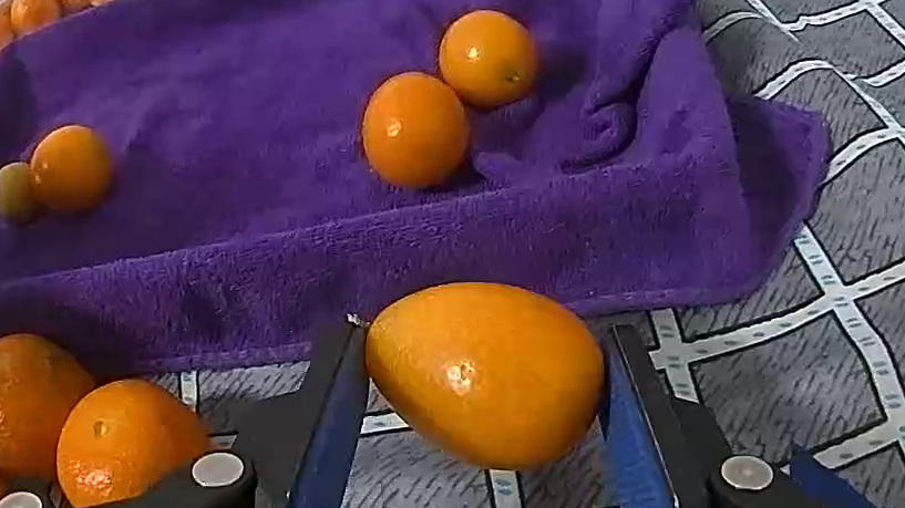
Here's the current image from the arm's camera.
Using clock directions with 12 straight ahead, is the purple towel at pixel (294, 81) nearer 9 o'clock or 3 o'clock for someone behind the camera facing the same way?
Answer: 9 o'clock
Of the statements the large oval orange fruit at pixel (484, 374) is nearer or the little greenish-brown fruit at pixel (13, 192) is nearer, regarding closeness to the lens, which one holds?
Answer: the large oval orange fruit is nearer
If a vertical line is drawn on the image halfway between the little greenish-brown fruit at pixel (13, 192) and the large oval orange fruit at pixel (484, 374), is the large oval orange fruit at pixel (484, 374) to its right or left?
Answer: right
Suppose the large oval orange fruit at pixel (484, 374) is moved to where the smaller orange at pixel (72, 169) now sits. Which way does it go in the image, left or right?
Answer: left
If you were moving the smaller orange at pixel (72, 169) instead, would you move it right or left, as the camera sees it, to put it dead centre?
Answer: right
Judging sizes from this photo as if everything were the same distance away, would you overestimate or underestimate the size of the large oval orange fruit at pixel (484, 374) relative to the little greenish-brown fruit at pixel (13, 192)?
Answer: overestimate
